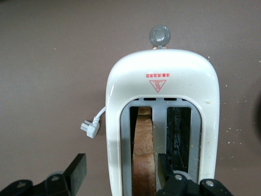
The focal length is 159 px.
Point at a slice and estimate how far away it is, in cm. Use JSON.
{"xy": [143, 143], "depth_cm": 14.4}
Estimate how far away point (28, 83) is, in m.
0.372
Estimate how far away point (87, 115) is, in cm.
36.3
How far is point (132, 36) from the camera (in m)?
0.315
